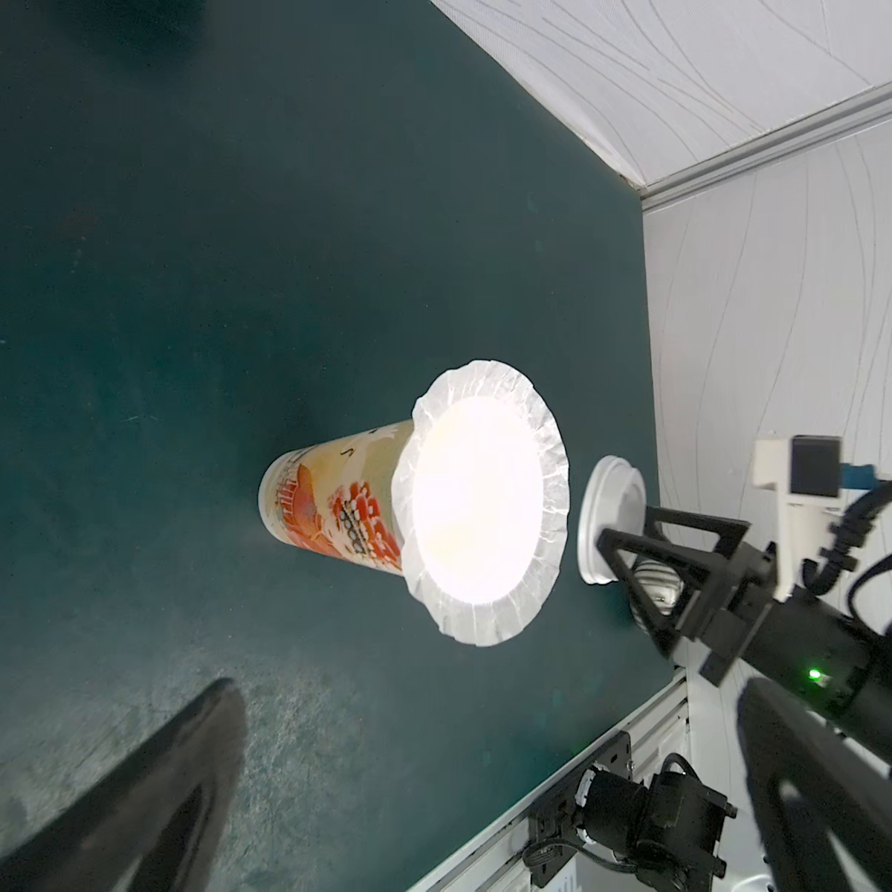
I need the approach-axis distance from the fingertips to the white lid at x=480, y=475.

12.4 cm in the pointing direction.

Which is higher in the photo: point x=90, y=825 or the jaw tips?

In the photo, the jaw tips appear higher than point x=90, y=825.

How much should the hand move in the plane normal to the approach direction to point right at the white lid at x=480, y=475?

It's 0.5 cm to the left and 2.4 cm down.

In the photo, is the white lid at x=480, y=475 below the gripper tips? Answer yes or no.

No.

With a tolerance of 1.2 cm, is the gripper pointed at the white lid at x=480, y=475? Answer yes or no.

no

